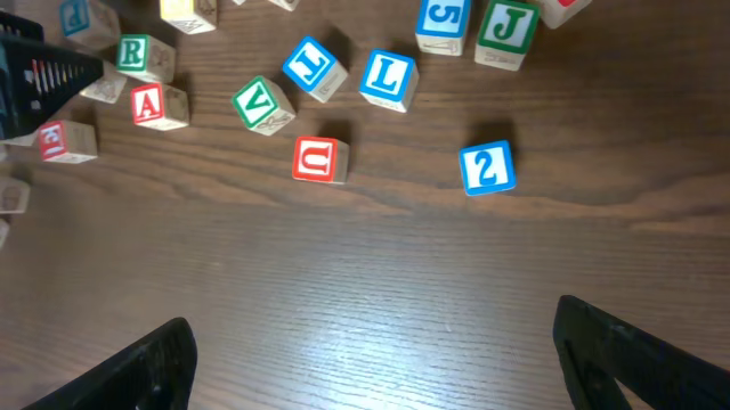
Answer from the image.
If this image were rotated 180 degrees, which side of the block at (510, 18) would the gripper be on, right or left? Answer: right
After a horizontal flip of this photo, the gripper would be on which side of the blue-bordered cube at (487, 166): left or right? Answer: right
